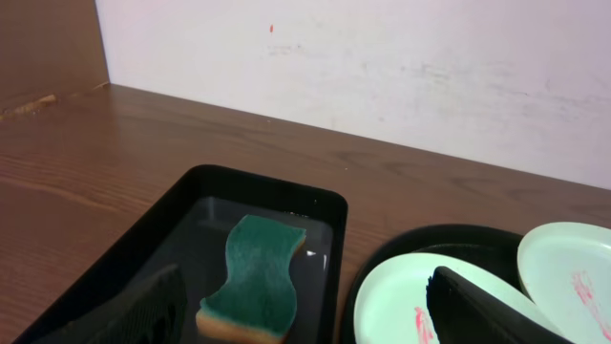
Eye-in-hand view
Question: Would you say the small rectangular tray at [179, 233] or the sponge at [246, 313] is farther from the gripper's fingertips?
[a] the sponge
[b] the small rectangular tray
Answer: [b]

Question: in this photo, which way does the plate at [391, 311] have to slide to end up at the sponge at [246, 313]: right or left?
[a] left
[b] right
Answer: [a]

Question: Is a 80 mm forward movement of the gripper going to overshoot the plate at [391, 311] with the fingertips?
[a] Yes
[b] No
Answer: [b]

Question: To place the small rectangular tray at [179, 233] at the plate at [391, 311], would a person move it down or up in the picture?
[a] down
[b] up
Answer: [a]

